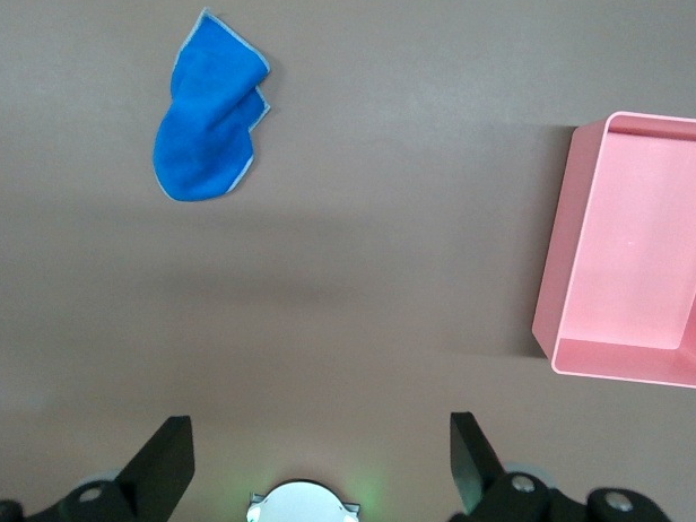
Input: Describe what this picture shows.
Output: A crumpled blue cloth and an empty pink bin sit on a plain grey surface, with black gripper fingers visible along the bottom edge.
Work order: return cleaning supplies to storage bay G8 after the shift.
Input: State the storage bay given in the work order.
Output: The storage bay is G8.
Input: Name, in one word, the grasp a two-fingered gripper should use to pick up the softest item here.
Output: Pinch
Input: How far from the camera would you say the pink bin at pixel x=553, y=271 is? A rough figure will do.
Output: 0.58 meters
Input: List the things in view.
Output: A blue cloth, a pink bin and parts of a gripper.
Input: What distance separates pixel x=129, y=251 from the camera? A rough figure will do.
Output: 0.65 meters
